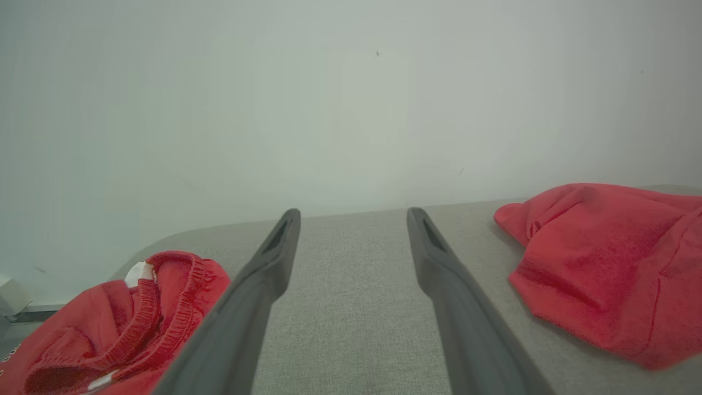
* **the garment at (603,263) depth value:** 0.234 m.
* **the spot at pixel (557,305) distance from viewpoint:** 0.237 m.
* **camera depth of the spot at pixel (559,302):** 0.241 m.
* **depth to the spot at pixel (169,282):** 0.268 m.
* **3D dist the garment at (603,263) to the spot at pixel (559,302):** 0.053 m.
